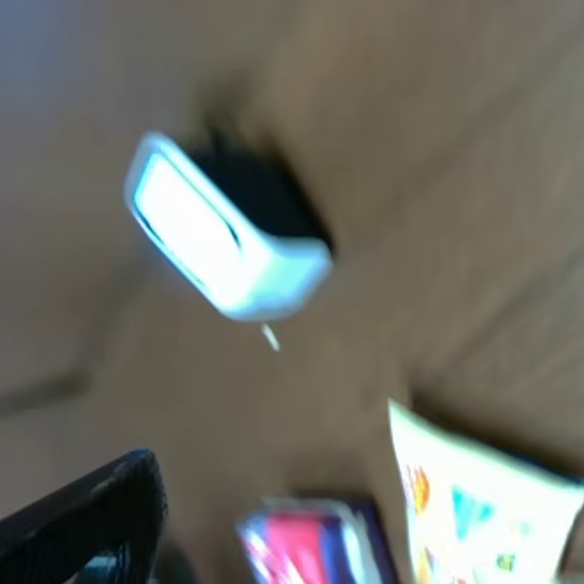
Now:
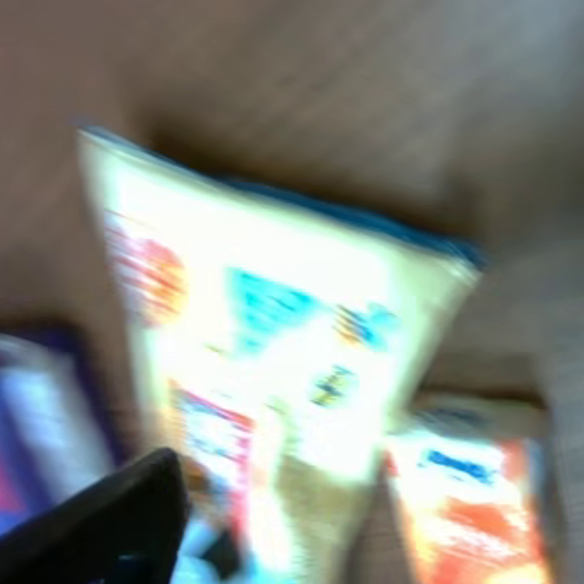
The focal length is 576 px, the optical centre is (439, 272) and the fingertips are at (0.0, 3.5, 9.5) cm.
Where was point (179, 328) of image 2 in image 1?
[430, 515]
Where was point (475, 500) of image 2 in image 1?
out of view
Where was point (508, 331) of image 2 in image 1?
out of view
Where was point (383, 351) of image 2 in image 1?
[536, 541]
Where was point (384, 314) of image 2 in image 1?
[535, 518]
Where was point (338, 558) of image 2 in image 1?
out of view
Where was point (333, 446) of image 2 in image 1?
out of view
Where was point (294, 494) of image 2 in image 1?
out of view
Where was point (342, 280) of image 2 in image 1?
[512, 497]
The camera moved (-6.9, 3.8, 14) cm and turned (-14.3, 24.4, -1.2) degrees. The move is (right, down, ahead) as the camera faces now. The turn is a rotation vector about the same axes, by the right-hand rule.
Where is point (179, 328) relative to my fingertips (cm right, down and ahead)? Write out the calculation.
Same point in image 1: (430, 515)
Lens distortion: too large to triangulate
Depth ≈ 19.2 cm
Right of the camera = (x − centre x) × depth / focal length = (179 − 439) × 19.2 / 576 = -8.7 cm
Down from the camera = (y − centre y) × depth / focal length = (328 − 272) × 19.2 / 576 = 1.9 cm
Offset = (right, down, depth) − fingertips = (-8.7, 1.9, 19.2) − (0.0, 3.5, 9.5) = (-8.7, -1.6, 9.7) cm
Between the fingers? no
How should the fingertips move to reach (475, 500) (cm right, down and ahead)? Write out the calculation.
Same point in image 1: out of view, so can't triangulate
Depth ≈ 18.7 cm
Right of the camera = (x − centre x) × depth / focal length = (475 − 439) × 18.7 / 576 = 1.2 cm
Down from the camera = (y − centre y) × depth / focal length = (500 − 272) × 18.7 / 576 = 7.4 cm
Offset = (right, down, depth) − fingertips = (1.2, 7.4, 18.7) − (0.0, 3.5, 9.5) = (1.2, 3.9, 9.2) cm
Between the fingers? no
